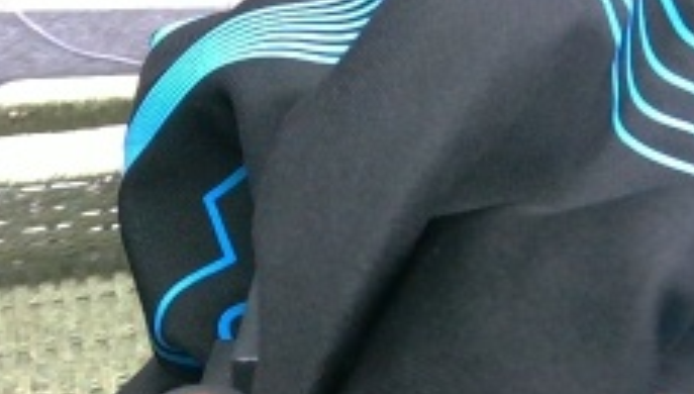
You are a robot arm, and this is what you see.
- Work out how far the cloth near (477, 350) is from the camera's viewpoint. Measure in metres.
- 0.068 metres, roughly.
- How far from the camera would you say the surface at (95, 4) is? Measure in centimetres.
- About 167.2 centimetres.
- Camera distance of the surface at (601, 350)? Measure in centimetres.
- Maybe 6.5 centimetres.
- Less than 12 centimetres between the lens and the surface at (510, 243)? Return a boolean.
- true
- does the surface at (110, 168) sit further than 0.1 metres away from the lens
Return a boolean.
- true
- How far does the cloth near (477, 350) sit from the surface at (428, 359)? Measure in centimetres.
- About 0.5 centimetres, straight-line.
